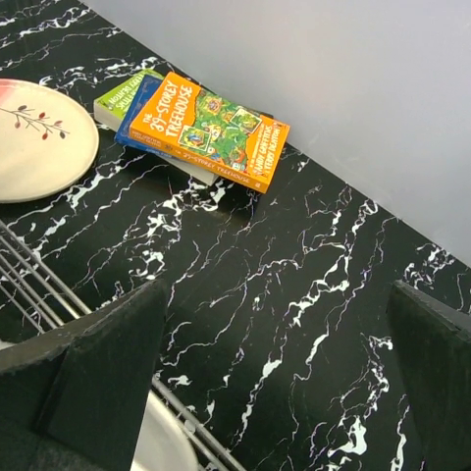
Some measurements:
**Question:** Is the dish rack near x=6, y=284 on the gripper's right or left side? Reply in plain English.
**Answer:** My answer: left.

**Question:** What's the forward offset of the dish rack near x=6, y=284 from the fingertips along the tool axis? Reply in plain English.
**Answer:** 5.6in.

